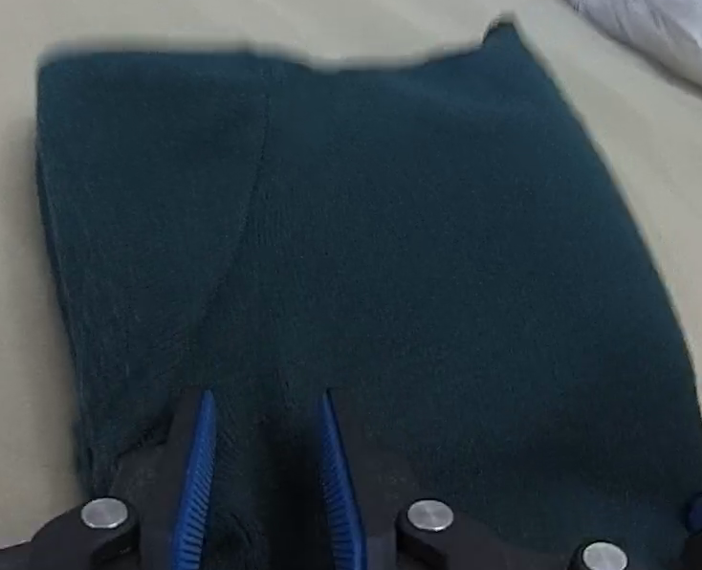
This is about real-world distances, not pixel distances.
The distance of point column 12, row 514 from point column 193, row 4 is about 27 centimetres.
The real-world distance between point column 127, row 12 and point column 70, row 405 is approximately 21 centimetres.
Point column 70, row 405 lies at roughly 14 centimetres from the camera.
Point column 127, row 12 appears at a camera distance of 26 centimetres.
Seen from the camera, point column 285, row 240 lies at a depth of 19 centimetres.
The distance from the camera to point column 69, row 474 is 13 centimetres.
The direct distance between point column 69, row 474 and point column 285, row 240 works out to 10 centimetres.
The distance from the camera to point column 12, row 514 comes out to 12 centimetres.
